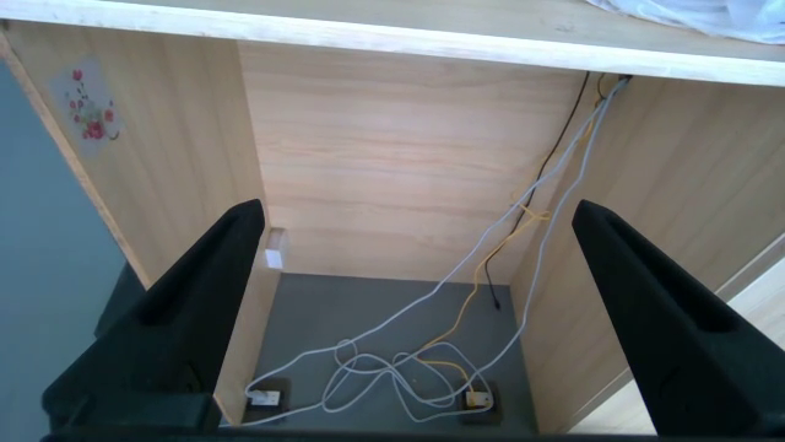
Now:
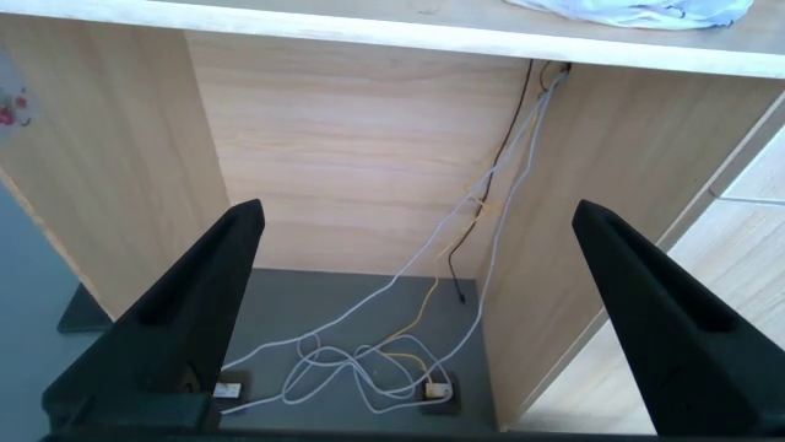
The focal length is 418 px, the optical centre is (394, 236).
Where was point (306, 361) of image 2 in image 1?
[344, 369]
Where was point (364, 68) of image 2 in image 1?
[417, 74]
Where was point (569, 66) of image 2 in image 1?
[629, 76]
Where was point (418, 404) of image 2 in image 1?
[459, 413]
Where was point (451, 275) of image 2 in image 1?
[488, 282]
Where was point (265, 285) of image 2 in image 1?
[305, 291]
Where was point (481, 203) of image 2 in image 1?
[526, 210]
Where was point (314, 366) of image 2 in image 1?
[353, 374]
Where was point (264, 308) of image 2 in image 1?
[299, 315]
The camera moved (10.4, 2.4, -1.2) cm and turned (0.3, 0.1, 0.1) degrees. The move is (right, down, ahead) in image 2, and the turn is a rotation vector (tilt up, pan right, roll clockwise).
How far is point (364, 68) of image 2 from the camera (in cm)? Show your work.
Match in image 1: (417, 74)
Lens distortion: small
Corrected for the turn = (417, 74) rotated by (-0.3, -0.1, -0.1) degrees = (416, 76)
Parallax in x = 416 − 364 = 52 px
Pixels from centre = 416 − 394 = 22 px
Depth = (focal length × move right − pixels from centre × move ahead) / parallax = (418 × 10.4 − 22 × (-1.2)) / 52 = (4347.2 − (-26.4)) / 52 = 4373.6 / 52 = 84.1 cm
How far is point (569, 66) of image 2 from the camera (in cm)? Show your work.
Match in image 1: (629, 76)
Lens distortion: small
Corrected for the turn = (629, 76) rotated by (-0.3, -0.1, -0.1) degrees = (627, 78)
Parallax in x = 627 − 569 = 58 px
Pixels from centre = 627 − 394 = 233 px
Depth = (focal length × move right − pixels from centre × move ahead) / parallax = (418 × 10.4 − 233 × (-1.2)) / 58 = (4347.2 − (-279.6)) / 58 = 4626.8 / 58 = 79.8 cm
